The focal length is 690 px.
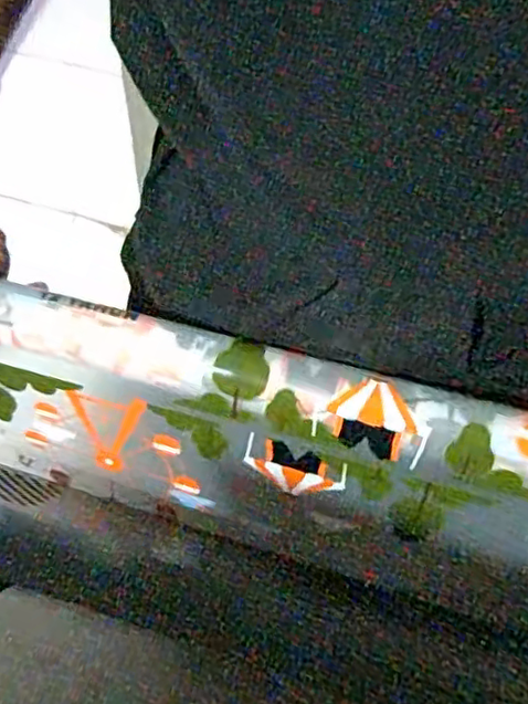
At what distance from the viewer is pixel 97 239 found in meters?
1.39

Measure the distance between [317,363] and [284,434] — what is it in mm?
55

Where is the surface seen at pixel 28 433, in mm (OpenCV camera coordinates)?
(-192, 65, 544)

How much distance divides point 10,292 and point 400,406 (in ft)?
0.92

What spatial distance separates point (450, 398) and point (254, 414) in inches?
4.86

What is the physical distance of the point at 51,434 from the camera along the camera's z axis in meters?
0.54

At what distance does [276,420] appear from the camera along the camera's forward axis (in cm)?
46.6

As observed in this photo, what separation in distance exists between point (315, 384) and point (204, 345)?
0.08 m

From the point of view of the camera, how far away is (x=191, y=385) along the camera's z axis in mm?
468

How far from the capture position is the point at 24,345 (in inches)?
18.73

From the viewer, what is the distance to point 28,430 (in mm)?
542

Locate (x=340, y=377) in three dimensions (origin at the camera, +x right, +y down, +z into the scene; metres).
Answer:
(0.047, 0.014, 0.453)

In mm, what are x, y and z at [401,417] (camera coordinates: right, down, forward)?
(82, 38, 444)

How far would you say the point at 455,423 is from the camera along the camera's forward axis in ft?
1.45

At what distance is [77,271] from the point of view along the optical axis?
1.39 m

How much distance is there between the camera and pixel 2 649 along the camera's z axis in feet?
1.70
